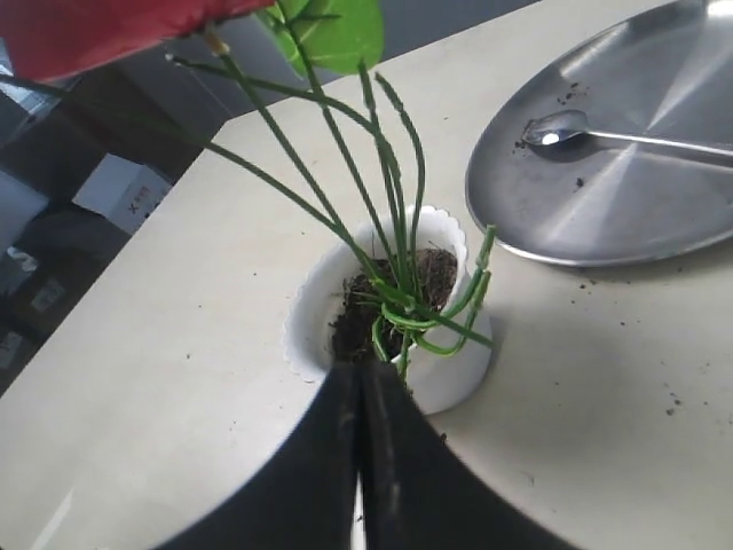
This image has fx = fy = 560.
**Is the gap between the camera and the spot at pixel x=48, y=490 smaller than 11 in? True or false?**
False

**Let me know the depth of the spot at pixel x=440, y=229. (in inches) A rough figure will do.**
About 12 in

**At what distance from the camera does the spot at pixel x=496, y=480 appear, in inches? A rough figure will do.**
About 11 in

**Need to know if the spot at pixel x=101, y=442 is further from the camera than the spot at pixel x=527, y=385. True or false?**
True

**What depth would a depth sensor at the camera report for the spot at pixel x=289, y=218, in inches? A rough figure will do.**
About 25 in

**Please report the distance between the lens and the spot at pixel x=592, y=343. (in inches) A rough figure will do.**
About 12 in

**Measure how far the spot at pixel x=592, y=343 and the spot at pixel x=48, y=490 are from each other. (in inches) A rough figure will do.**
About 21 in

